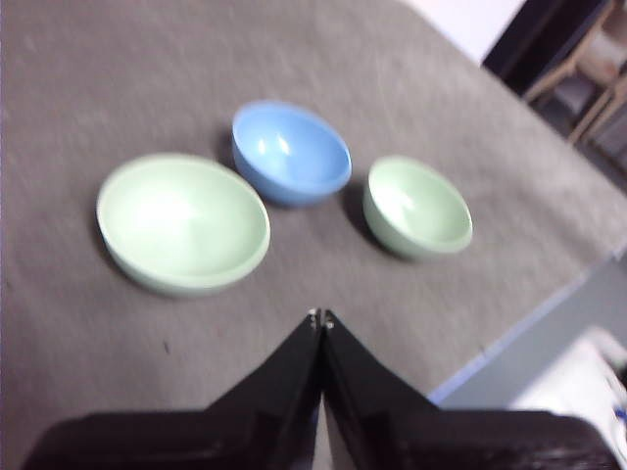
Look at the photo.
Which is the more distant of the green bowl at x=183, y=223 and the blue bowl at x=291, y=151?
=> The blue bowl
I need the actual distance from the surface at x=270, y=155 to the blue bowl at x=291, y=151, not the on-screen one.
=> 2.8 cm
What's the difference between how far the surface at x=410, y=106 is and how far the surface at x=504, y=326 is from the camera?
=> 26.2 cm
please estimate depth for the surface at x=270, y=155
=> 53.1 cm
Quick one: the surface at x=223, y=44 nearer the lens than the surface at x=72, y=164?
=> No
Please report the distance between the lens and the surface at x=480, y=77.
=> 100.9 cm
